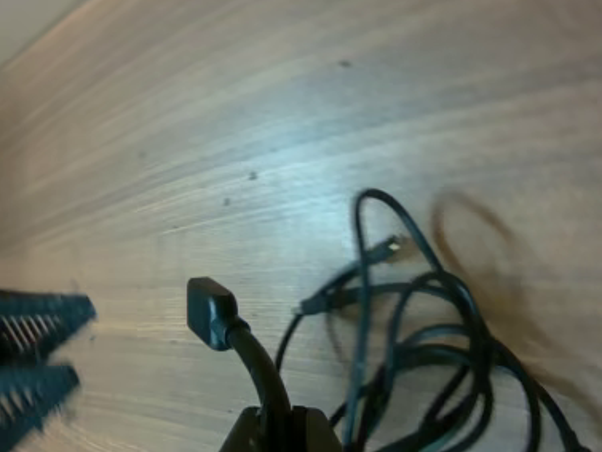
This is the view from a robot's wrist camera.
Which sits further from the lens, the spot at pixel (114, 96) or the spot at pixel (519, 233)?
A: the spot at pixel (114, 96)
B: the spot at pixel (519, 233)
A: the spot at pixel (114, 96)
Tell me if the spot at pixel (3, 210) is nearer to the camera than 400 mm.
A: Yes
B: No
B: No
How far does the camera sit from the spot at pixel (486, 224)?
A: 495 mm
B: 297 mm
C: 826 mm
B: 297 mm
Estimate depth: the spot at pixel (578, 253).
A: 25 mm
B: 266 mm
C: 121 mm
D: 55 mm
B: 266 mm
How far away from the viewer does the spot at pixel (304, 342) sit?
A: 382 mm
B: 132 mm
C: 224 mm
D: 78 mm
A: 382 mm
